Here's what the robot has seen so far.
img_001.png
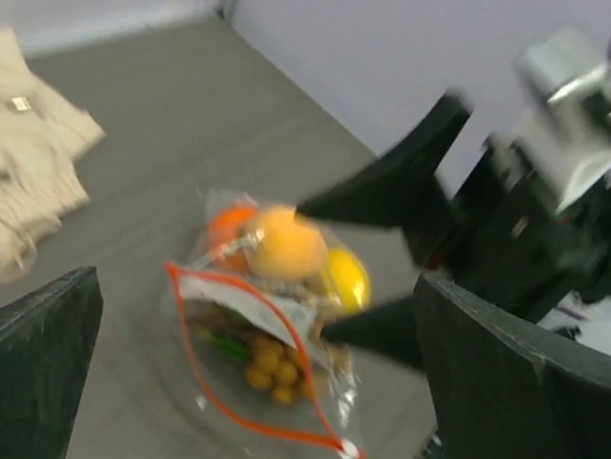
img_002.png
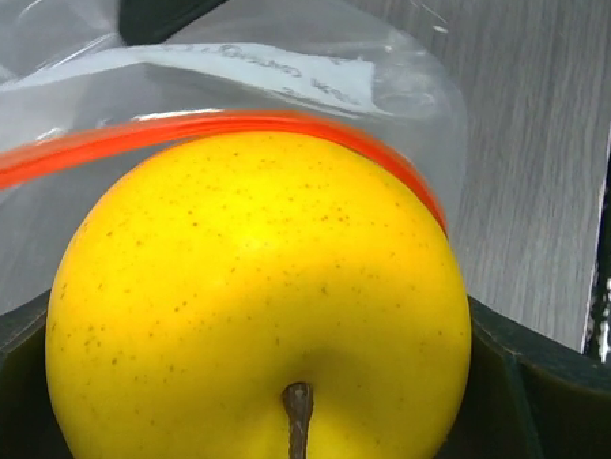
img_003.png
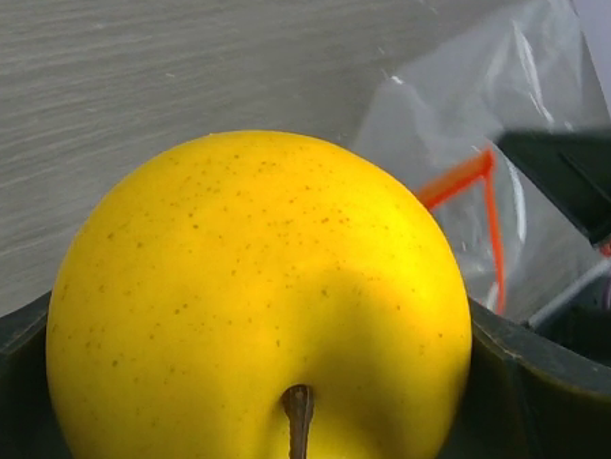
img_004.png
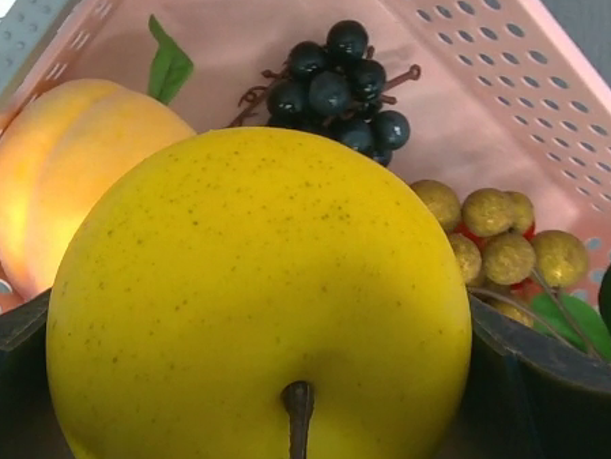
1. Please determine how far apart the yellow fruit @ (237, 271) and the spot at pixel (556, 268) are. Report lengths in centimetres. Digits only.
20.2
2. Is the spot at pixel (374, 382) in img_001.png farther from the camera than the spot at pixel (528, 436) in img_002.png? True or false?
true
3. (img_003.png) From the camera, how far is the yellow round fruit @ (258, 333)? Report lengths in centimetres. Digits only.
7.9
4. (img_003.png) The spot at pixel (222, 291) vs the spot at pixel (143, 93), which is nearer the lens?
spot at pixel (222, 291)
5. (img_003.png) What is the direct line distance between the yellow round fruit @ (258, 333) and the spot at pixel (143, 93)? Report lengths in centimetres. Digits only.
30.0
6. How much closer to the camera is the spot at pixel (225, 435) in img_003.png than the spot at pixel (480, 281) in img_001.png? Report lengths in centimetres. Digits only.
18.9
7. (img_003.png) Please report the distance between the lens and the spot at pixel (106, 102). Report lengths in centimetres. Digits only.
32.6
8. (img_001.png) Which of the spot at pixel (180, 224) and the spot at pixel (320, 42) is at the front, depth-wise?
spot at pixel (180, 224)
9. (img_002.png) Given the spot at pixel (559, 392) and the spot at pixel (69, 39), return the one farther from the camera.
spot at pixel (69, 39)
